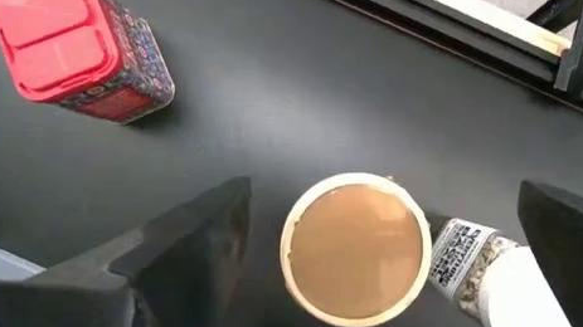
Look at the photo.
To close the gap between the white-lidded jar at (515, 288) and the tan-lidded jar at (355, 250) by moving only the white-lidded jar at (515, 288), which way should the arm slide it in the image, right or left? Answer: left
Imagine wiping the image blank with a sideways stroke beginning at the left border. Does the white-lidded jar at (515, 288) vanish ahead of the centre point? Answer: no
